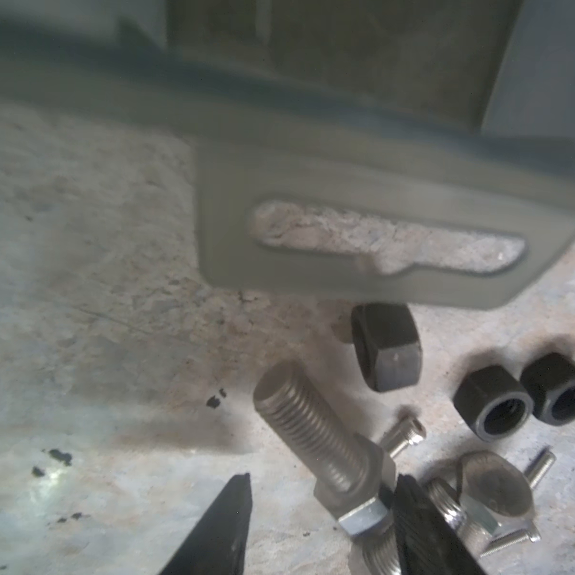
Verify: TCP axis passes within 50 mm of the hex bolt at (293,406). Yes
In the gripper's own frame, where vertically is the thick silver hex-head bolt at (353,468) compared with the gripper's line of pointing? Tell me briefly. Moving 8 mm up aligns it.
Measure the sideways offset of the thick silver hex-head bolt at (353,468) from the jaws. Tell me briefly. Approximately 9 mm right.
